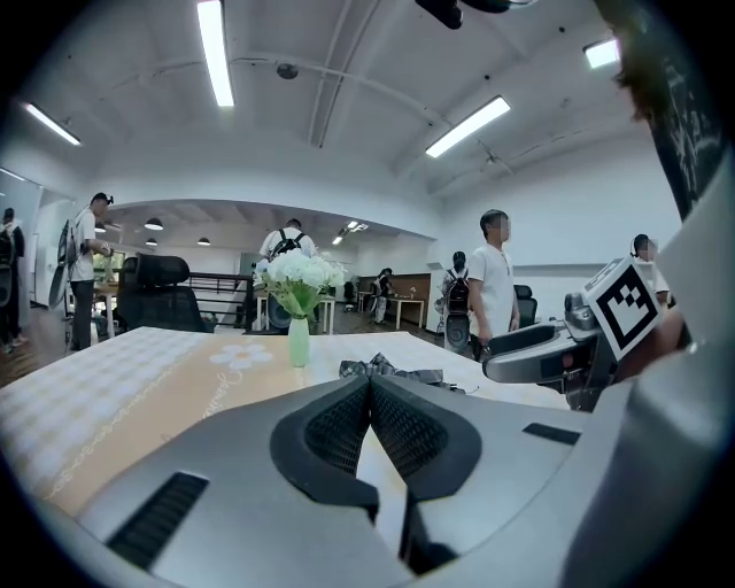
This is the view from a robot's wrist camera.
[request] Depth estimate for pixel x=343, y=144, please. Give it in centimetres.
[reply] 272 centimeters
[request] Tell me: pixel x=498, y=276 or pixel x=494, y=183, which is nearer the camera?
[reply] pixel x=498, y=276
[request] Which has more distance from the camera: pixel x=286, y=206 or pixel x=430, y=316?
[reply] pixel x=430, y=316
[request] Is pixel x=275, y=379 nearer to the camera than pixel x=492, y=167, or the other way round?
[reply] pixel x=275, y=379
[request] What is the Euclidean distance between pixel x=275, y=379 and pixel x=430, y=316 in centimetres?
[reply] 429 centimeters
[request] How much distance lies between pixel x=343, y=144 and pixel x=498, y=276, point to point in centimetres?
[reply] 349 centimeters
